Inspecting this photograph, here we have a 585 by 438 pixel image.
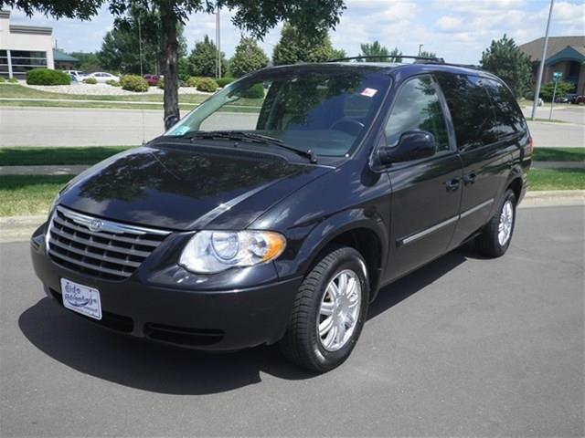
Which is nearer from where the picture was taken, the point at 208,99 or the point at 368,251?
the point at 368,251

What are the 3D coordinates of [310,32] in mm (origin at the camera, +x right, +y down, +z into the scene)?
(251, -2631, 7879)

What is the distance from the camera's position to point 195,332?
2918mm

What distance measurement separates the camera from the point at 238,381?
130 inches

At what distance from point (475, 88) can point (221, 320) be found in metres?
3.65

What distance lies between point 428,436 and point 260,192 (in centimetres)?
155

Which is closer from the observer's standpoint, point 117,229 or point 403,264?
point 117,229

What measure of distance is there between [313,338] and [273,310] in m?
0.41

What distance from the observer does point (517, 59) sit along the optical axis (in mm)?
48531

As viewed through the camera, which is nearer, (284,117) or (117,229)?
(117,229)

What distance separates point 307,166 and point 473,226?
2330 millimetres

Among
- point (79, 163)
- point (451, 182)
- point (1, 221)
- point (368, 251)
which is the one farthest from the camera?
point (79, 163)

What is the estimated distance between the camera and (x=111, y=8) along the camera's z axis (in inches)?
296

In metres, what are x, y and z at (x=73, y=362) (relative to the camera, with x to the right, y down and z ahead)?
(-1.34, 0.88, 3.42)

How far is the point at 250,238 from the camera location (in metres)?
2.89

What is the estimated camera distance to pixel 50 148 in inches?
491

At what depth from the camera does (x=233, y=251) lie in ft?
9.43

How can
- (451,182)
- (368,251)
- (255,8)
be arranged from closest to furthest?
1. (368,251)
2. (451,182)
3. (255,8)

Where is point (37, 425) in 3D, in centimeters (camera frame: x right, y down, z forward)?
(-128, 104, 281)

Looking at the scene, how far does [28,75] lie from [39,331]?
42.4 metres

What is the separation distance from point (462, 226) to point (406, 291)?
75cm

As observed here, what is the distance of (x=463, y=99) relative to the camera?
4.93 metres

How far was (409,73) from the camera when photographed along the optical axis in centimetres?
424
